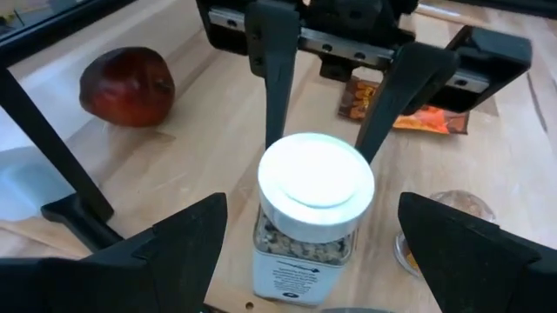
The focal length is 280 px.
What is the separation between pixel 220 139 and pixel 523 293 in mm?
235

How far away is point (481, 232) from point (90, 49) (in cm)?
43.4

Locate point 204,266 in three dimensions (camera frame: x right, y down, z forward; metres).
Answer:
(-0.023, 0.033, 0.087)

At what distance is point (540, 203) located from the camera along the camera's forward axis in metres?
0.239

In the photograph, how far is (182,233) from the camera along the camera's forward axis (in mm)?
73

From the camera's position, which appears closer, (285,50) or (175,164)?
(285,50)

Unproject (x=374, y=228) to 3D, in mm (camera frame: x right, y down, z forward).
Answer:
(71, 52, 212)

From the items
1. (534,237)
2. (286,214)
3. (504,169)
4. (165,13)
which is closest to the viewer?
(286,214)

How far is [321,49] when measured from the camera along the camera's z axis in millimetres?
172

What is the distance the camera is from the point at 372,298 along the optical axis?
0.583 ft

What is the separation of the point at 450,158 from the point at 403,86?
0.161 m

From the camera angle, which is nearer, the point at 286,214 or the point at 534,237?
the point at 286,214

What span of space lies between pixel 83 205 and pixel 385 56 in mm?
219

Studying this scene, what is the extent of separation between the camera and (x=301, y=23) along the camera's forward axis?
16.4 cm

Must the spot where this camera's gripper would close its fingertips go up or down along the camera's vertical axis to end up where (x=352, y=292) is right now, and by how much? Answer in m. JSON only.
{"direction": "down", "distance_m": 0.066}

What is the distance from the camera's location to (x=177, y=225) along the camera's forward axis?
0.077m

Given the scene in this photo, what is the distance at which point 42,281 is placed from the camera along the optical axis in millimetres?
36

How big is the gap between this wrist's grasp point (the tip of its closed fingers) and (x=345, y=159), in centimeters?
2.6

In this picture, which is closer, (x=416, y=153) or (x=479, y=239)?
(x=479, y=239)

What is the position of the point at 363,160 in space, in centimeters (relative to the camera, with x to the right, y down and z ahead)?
(3.4, 0.0, 11.5)

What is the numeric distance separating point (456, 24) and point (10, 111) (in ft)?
1.971

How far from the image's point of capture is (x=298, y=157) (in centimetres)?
11.2

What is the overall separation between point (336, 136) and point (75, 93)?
0.275 m

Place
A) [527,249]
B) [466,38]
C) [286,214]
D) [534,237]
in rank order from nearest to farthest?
1. [527,249]
2. [286,214]
3. [466,38]
4. [534,237]

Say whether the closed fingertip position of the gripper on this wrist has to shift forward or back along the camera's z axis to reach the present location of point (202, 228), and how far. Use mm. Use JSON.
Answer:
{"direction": "back", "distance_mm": 26}

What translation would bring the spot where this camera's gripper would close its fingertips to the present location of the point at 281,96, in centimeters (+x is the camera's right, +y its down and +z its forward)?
(-1.0, -5.2, 3.7)

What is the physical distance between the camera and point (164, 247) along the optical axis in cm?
6.5
